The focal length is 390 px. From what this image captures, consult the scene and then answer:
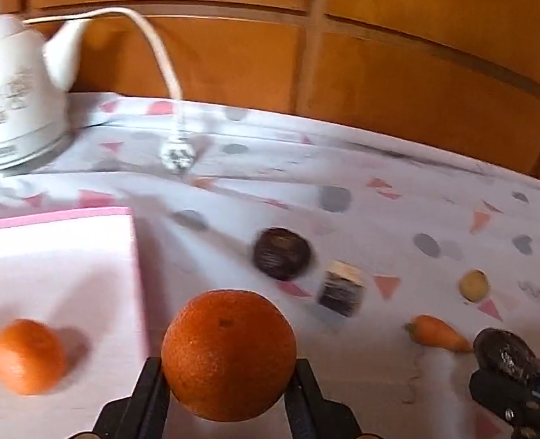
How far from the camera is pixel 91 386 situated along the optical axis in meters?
0.179

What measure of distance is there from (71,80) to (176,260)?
10.37 inches

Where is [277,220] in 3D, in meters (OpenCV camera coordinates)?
(0.006, 0.001, 0.330)

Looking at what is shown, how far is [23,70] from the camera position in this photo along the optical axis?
1.033 ft

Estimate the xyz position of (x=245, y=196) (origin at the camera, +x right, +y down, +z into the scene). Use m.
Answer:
(-0.021, -0.021, 0.346)

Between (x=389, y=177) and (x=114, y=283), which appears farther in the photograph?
(x=389, y=177)

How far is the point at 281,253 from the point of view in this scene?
0.889 ft

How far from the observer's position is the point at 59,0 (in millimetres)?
405

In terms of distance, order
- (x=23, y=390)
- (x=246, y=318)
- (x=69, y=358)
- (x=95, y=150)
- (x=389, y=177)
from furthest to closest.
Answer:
(x=389, y=177), (x=95, y=150), (x=69, y=358), (x=23, y=390), (x=246, y=318)

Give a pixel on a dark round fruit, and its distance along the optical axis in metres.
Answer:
(281, 252), 0.272 metres

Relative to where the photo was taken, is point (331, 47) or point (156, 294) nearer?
point (156, 294)

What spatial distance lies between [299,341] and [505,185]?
434 millimetres

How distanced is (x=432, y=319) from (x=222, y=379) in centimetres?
20.1

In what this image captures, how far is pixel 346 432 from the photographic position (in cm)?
7.8

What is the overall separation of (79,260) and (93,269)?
0.052 ft

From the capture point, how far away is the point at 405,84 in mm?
469

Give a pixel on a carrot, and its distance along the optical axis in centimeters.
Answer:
(437, 334), 24.4 centimeters

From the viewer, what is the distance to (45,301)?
0.222 metres

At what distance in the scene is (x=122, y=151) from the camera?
407 mm
